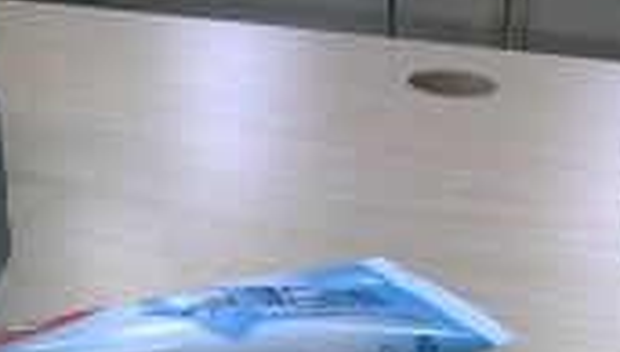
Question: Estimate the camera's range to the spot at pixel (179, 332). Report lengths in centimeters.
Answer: The camera sees the spot at pixel (179, 332) at a depth of 18.4 cm.

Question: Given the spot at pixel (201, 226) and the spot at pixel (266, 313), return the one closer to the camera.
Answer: For the spot at pixel (201, 226) versus the spot at pixel (266, 313), closer to the camera is the spot at pixel (266, 313).

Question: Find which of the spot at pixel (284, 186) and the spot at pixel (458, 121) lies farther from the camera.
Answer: Out of the spot at pixel (284, 186) and the spot at pixel (458, 121), the one further from the camera is the spot at pixel (458, 121).

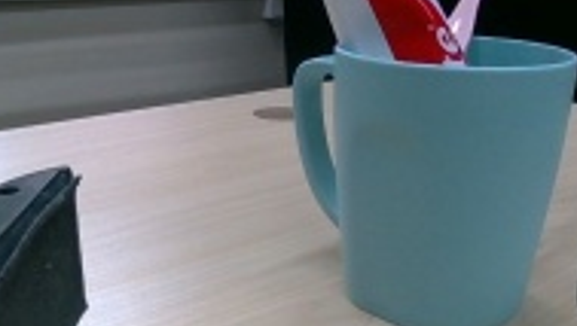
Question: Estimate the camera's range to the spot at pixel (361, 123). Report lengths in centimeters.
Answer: The camera sees the spot at pixel (361, 123) at a depth of 22.8 cm.

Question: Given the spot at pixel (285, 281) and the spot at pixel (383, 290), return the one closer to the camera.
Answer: For the spot at pixel (285, 281) versus the spot at pixel (383, 290), closer to the camera is the spot at pixel (383, 290).

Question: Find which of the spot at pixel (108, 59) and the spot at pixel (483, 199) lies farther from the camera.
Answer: Out of the spot at pixel (108, 59) and the spot at pixel (483, 199), the one further from the camera is the spot at pixel (108, 59).

